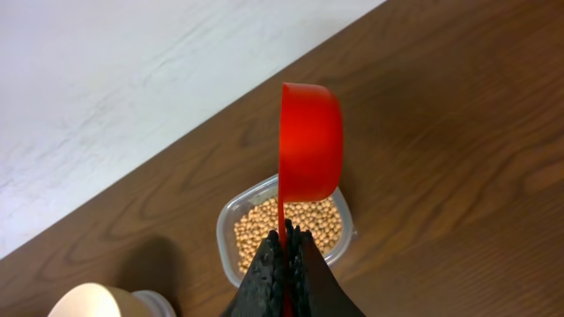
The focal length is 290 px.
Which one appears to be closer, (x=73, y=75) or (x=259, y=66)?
(x=73, y=75)

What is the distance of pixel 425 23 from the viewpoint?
0.427 metres

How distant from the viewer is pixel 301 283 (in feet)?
0.222

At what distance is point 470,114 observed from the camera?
0.353 metres

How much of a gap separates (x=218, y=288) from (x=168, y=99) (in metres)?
0.309

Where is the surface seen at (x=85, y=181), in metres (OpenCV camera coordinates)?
(-0.382, 0.049, 0.561)

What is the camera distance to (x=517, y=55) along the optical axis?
14.01 inches

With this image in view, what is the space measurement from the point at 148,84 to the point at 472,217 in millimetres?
471

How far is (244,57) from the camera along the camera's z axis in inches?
18.34

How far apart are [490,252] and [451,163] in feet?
0.340

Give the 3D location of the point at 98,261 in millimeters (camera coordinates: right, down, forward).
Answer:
(-339, 197, 531)

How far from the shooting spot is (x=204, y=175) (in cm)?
49.8

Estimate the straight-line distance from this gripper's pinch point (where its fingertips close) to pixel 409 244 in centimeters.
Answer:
28.6

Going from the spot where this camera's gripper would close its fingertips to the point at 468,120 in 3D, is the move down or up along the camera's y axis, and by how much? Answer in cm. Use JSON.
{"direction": "up", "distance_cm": 8.0}

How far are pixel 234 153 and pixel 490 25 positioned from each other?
1.361 feet

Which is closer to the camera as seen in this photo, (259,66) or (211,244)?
(211,244)

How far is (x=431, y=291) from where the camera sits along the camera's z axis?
304 millimetres

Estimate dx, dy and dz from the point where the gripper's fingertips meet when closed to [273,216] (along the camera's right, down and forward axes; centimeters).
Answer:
(-0.7, 3.9, 26.3)

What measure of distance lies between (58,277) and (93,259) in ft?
0.327

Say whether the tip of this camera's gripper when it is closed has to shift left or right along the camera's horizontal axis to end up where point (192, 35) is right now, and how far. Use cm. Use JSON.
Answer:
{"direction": "left", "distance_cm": 12.3}

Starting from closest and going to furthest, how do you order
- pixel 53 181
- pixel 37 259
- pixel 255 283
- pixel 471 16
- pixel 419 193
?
pixel 255 283
pixel 419 193
pixel 471 16
pixel 53 181
pixel 37 259

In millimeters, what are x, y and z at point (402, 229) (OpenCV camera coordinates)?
(146, 86, 338)

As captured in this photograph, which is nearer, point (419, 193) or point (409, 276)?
point (409, 276)

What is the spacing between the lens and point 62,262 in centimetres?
57.4

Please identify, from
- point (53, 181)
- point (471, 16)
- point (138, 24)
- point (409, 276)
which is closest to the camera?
point (409, 276)

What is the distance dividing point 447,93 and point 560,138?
125 mm

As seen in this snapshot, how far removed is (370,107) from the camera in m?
0.413
